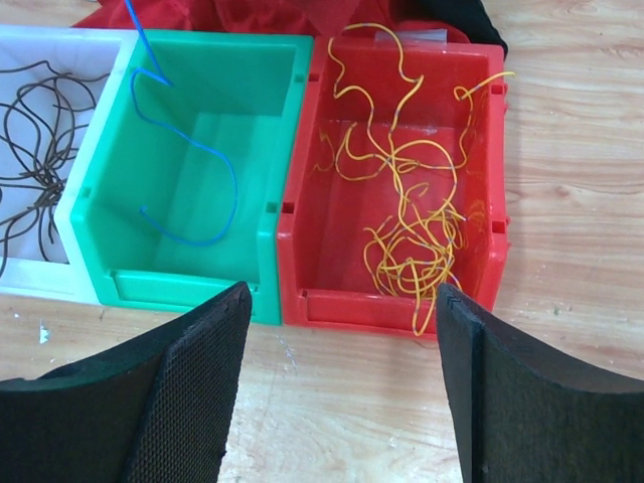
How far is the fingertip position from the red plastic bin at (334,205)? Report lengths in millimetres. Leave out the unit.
171
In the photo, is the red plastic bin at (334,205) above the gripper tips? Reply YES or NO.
YES.
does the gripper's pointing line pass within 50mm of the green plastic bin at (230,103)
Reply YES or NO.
NO.
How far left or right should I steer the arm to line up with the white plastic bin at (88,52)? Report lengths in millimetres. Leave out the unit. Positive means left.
189
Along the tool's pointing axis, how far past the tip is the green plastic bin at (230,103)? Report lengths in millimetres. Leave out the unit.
221
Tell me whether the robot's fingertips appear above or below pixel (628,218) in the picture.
Below.
